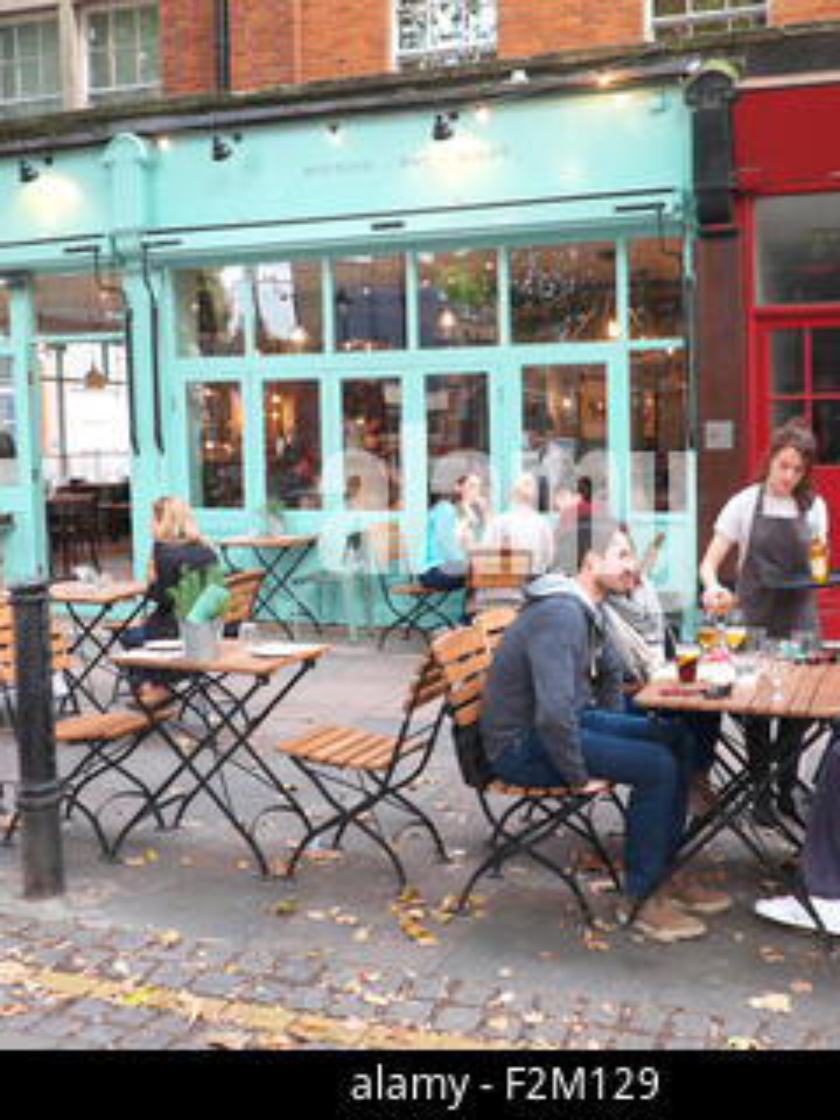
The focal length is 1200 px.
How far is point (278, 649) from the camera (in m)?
5.86
